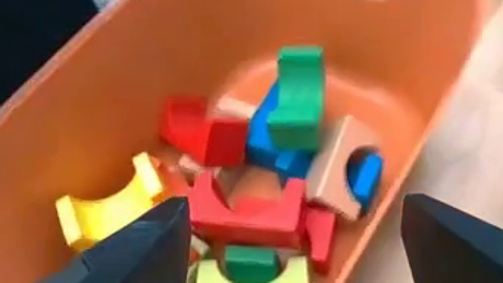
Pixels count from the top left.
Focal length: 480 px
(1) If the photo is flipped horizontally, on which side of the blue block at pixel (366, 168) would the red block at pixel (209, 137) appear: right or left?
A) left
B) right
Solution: B
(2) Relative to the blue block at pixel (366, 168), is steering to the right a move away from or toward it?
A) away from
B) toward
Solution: B
